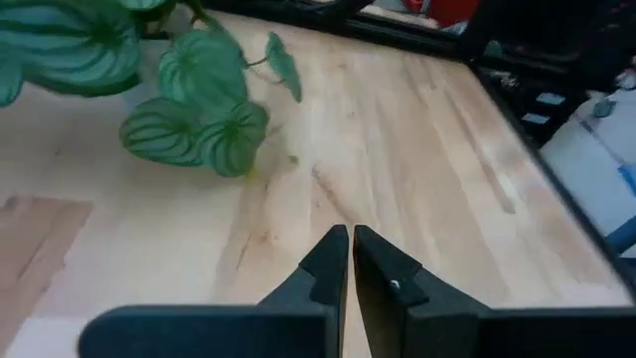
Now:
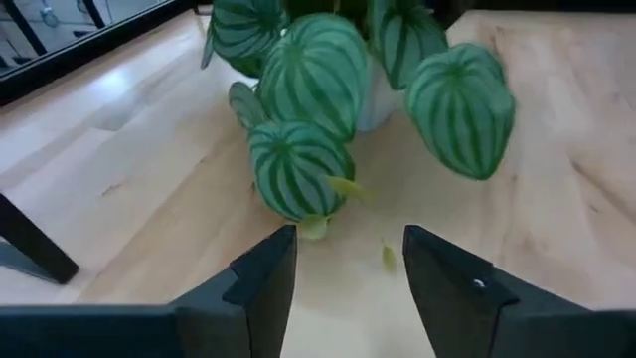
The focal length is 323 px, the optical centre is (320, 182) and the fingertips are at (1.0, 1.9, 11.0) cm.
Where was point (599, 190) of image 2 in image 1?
[324, 190]
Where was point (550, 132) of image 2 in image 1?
[303, 144]
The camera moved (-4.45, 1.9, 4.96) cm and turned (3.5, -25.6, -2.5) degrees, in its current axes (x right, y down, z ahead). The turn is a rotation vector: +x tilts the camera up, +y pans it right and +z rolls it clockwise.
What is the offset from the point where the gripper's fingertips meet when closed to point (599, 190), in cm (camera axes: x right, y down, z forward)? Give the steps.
In image 1: (324, 190)
Lens distortion: small
Corrected for the turn = (324, 190) rotated by (-3.5, 25.6, 2.5) degrees = (479, 216)
Shift in x = 479 - 599 = -120 px
Pixels from centre = 479 - 320 = 159 px
Depth = (focal length × move right - pixels from centre × move ahead) / shift = (323 × (-4.45) - 159 × 4.96) / (-120) = (-1437.35 - 788.64) / (-120) = -2225.99 / (-120) = 18.5 cm
Right of the camera ≈ 16.2 cm
Down from the camera ≈ 0.5 cm
From the fingertips = (right, down, depth) - fingertips = (16.2, 0.5, 18.5) - (1.0, 1.9, 11.0) = (15.2, -1.4, 7.5) cm
Between the fingers? no
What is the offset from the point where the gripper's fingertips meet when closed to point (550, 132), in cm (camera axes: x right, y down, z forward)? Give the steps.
In image 1: (303, 144)
Lens distortion: small
Corrected for the turn = (303, 144) rotated by (-3.5, 25.6, 2.5) degrees = (455, 165)
Shift in x = 455 - 550 = -95 px
Pixels from centre = 455 - 320 = 135 px
Depth = (focal length × move right - pixels from centre × move ahead) / shift = (323 × (-4.45) - 135 × 4.96) / (-95) = (-1437.35 - 669.6) / (-95) = -2106.95 / (-95) = 22.2 cm
Right of the camera ≈ 16.0 cm
Down from the camera ≈ -3.4 cm
From the fingertips = (right, down, depth) - fingertips = (16.0, -3.4, 22.2) - (1.0, 1.9, 11.0) = (15.0, -5.3, 11.2) cm
Between the fingers? no
